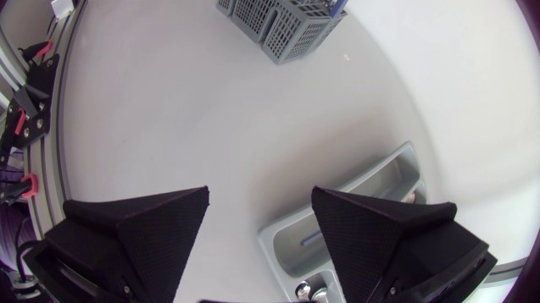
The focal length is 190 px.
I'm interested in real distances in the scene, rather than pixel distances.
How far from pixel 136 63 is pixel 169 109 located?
114 mm

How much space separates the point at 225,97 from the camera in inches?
10.74

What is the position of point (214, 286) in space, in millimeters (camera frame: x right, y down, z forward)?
(-68, 176, 197)

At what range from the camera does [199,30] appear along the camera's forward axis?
293 mm

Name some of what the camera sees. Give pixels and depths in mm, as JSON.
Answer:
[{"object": "tray", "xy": [371, 182], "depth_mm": 330}, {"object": "basket", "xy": [283, 24], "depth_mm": 252}]

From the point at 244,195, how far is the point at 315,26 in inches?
10.66

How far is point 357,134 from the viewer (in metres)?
0.351

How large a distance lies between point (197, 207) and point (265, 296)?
0.693 feet

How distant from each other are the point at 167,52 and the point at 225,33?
0.118m

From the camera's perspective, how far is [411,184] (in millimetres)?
312

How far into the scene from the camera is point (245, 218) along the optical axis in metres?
0.237

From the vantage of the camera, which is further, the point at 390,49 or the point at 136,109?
the point at 390,49

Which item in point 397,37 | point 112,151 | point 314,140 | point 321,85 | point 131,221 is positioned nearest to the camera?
point 131,221

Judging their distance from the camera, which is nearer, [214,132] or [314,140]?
[214,132]

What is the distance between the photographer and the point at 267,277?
223 mm

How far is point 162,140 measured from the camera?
0.737 ft

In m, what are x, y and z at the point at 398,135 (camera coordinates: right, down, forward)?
(0.332, -0.036, 0.415)

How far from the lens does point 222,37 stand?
305mm
